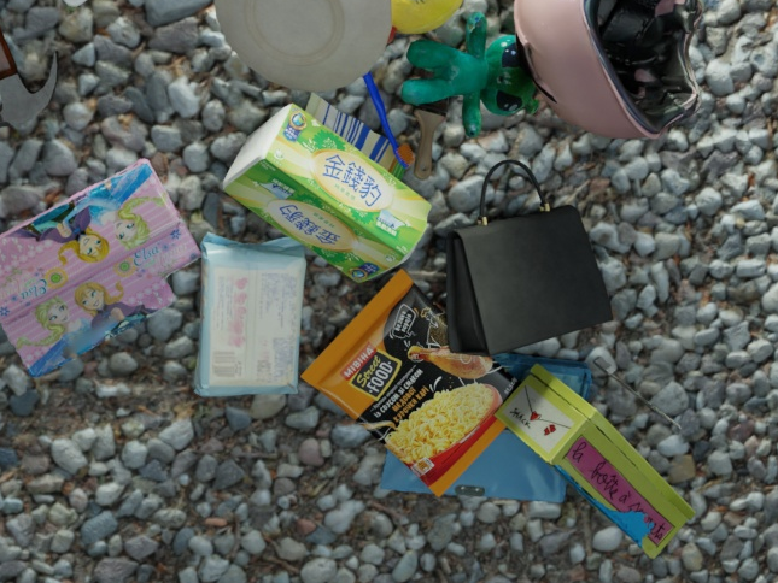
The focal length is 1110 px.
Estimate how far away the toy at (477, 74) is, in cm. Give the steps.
Edge pixels: (400, 93), (518, 42)
Actual size across the line of sight ≈ 13.7 cm
Apparent size = √((518 - 400)² + (93 - 42)²) = 129 px
Depth = focal length × actual size / apparent size = 1110 × 13.7 / 129 = 117.9 cm
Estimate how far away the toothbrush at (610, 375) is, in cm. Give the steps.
Edge pixels: (597, 356), (679, 433)
Actual size across the line of sight ≈ 12.4 cm
Apparent size = √((679 - 597)² + (433 - 356)²) = 112 px
Depth = focal length × actual size / apparent size = 1110 × 12.4 / 112 = 122.9 cm
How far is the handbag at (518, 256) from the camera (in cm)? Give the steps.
Edge pixels: (510, 159), (510, 351)
Actual size across the line of sight ≈ 21.0 cm
Apparent size = 351 - 159 = 192 px
Depth = focal length × actual size / apparent size = 1110 × 21.0 / 192 = 121.4 cm
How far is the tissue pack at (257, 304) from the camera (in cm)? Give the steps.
Edge pixels: (254, 244), (245, 395)
Actual size across the line of sight ≈ 16.3 cm
Apparent size = √((254 - 245)² + (395 - 244)²) = 151 px
Depth = focal length × actual size / apparent size = 1110 × 16.3 / 151 = 119.8 cm
